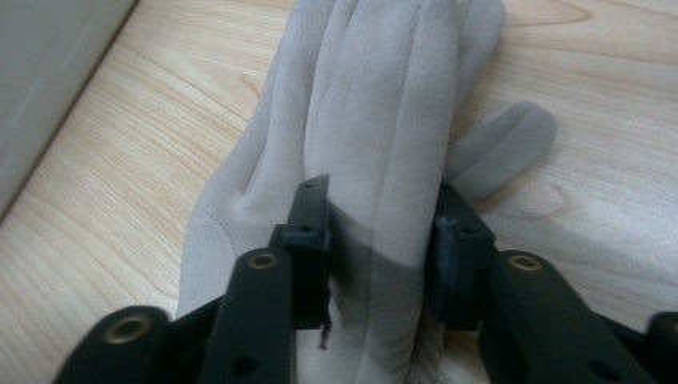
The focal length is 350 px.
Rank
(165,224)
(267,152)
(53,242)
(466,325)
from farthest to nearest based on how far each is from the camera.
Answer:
(53,242)
(165,224)
(267,152)
(466,325)

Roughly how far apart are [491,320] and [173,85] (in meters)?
0.178

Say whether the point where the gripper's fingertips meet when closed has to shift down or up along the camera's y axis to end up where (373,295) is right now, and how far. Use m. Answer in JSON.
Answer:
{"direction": "down", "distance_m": 0.018}

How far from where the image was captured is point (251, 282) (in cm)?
6.3

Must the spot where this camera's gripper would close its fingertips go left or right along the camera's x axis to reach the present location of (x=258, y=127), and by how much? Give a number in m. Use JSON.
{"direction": "left", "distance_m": 0.040}

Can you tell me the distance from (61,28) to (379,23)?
0.614 ft

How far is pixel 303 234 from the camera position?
7.2 centimetres

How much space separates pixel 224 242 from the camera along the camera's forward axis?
0.399 feet

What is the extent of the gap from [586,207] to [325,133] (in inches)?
3.07

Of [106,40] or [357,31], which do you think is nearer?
[357,31]

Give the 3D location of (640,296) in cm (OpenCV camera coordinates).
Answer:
(7.9, 2.7, 9.0)

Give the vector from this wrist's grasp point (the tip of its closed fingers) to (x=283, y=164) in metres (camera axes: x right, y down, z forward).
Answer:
(-0.027, -0.016, 0.007)

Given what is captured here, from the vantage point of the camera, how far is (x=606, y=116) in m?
0.104

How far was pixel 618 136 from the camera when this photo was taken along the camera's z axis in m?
0.102

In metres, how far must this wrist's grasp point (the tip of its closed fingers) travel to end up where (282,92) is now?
0.050

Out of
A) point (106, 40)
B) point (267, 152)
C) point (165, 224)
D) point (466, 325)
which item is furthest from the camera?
point (106, 40)

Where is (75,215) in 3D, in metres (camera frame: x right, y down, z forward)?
(-0.134, 0.012, 0.176)

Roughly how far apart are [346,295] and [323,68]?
0.066m

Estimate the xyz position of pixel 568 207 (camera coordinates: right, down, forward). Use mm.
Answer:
(67, 5, 101)

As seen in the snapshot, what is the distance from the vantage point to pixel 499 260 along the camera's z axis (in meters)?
0.068

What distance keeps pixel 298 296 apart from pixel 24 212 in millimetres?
201

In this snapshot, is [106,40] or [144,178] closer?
[144,178]

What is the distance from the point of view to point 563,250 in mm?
99

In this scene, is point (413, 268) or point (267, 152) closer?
point (413, 268)

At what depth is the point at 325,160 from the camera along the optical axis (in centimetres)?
9.5

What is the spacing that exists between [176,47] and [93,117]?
0.205 ft

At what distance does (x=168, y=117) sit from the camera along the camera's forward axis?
17.2 centimetres
